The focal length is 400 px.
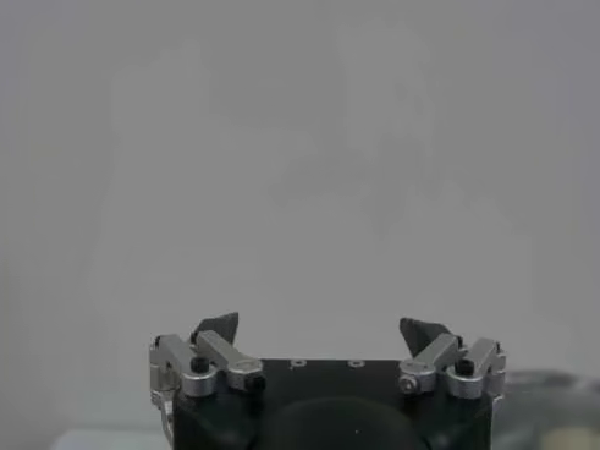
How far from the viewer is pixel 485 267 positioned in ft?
1.976

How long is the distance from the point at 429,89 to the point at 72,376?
2.075ft

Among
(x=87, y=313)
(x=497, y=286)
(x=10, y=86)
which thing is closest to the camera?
(x=10, y=86)

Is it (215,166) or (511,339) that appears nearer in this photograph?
(215,166)

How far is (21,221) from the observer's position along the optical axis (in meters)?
0.513

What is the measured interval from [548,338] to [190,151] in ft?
2.034

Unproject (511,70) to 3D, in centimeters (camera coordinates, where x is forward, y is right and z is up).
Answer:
(56.3, 29.8, 21.7)

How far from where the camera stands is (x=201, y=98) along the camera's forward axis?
51.4 centimetres

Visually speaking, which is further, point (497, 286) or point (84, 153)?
point (497, 286)

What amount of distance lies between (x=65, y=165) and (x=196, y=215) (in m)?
0.174

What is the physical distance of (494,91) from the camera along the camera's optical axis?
56.4 centimetres

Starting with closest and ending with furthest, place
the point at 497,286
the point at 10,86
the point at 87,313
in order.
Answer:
the point at 10,86 → the point at 87,313 → the point at 497,286

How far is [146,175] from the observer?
52.1cm

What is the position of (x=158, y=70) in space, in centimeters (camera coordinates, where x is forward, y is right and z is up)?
(50.2, -17.8, 19.4)

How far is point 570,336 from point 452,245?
26.8 centimetres

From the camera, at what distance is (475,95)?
56.2 cm

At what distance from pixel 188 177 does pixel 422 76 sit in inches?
13.55

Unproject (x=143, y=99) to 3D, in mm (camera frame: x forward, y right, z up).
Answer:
(505, -197, 158)

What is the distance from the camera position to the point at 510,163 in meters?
0.575

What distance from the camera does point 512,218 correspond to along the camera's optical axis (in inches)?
23.21

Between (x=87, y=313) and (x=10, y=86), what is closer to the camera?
(x=10, y=86)

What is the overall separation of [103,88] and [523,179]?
1.919ft

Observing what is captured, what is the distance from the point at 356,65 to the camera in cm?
53.5
